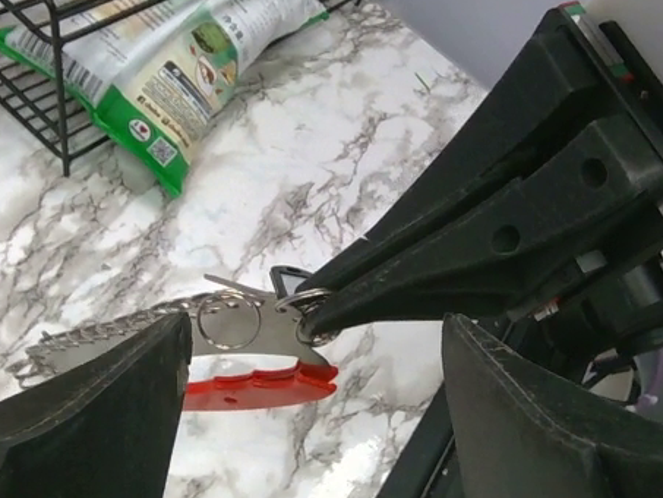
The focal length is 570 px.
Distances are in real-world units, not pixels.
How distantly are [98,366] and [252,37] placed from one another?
1.464 ft

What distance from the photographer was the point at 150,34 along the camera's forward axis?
1.461ft

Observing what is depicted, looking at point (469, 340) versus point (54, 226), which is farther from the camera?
point (54, 226)

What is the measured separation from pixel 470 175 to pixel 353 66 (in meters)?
0.517

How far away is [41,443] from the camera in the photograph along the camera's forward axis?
0.243ft

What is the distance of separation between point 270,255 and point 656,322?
0.319m

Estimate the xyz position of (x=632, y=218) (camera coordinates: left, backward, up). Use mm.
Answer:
(-89, -168, 9)

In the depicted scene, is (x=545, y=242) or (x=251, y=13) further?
(x=251, y=13)

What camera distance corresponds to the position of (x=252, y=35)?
1.633 ft

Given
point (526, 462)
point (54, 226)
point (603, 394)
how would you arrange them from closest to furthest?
point (526, 462) → point (54, 226) → point (603, 394)

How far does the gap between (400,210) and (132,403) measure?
0.111m

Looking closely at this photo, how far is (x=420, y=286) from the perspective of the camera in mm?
191

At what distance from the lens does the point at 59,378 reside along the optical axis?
10.0 cm

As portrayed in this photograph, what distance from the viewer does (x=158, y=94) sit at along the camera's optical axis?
1.482 ft

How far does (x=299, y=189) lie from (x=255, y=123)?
0.082 metres

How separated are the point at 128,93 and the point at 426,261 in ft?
1.135

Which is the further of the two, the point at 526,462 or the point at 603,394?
the point at 603,394

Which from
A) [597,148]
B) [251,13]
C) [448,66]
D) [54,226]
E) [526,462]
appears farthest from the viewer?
[448,66]

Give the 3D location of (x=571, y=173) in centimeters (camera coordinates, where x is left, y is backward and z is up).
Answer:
(-6.4, -15.2, 2.0)

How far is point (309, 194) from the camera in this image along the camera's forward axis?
551 millimetres

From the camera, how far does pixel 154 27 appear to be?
0.447 meters

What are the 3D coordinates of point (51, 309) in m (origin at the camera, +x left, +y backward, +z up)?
(0.204, -0.419, -0.044)

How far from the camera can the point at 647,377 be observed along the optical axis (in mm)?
590
